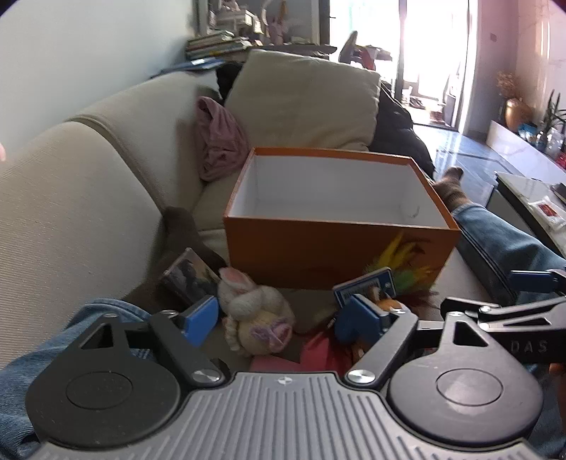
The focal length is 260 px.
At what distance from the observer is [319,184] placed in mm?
388

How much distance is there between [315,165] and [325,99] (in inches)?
5.51

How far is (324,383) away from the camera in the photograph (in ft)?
0.197

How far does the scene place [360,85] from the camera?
41.2 centimetres

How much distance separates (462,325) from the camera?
7.9 cm

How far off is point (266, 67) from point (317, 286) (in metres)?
0.385

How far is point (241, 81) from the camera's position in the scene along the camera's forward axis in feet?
1.314

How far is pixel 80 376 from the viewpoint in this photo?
0.049 m

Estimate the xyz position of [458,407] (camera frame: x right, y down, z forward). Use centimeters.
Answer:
(4.1, 4.0, 4.3)

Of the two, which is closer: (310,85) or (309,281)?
(309,281)

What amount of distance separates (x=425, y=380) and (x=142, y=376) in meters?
0.076

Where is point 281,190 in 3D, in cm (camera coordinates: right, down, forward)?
(-0.9, -7.3, 39.7)

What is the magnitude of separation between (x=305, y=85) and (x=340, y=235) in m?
0.311

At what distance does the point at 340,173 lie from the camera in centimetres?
37.6

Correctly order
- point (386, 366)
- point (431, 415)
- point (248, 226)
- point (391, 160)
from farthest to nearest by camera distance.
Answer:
point (391, 160) > point (248, 226) > point (386, 366) > point (431, 415)

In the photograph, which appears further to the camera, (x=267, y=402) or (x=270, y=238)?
(x=270, y=238)

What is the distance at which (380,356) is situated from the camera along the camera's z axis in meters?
0.070

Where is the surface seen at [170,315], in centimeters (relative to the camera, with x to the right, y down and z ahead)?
(-4.6, 3.0, 9.3)

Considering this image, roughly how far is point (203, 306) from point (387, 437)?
3.62 inches

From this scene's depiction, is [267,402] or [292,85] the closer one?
[267,402]

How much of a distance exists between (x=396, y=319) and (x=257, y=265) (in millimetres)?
190

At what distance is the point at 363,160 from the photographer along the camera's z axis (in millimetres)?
360

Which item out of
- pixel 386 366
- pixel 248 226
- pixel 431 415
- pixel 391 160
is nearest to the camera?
pixel 431 415
